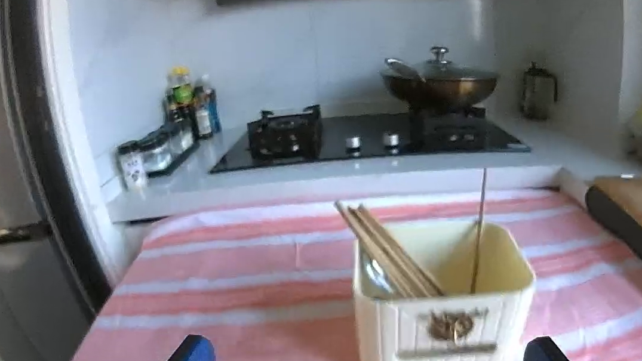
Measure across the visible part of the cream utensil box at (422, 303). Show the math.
Real size ≈ 15.5 cm
Endpoints: (355, 310), (533, 294)
Size in the image = √((533 - 355)² + (310 - 294)²) = 179 px
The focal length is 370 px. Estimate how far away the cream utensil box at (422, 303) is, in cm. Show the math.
Distance from the camera = focal length × real size / size in the image = 370 × 15.5 / 179 = 32.0 cm
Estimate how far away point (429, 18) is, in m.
1.071
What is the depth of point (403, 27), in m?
1.083
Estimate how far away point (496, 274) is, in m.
0.370
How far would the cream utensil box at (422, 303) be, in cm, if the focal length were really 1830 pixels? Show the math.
Distance from the camera = focal length × real size / size in the image = 1830 × 15.5 / 179 = 158.5 cm
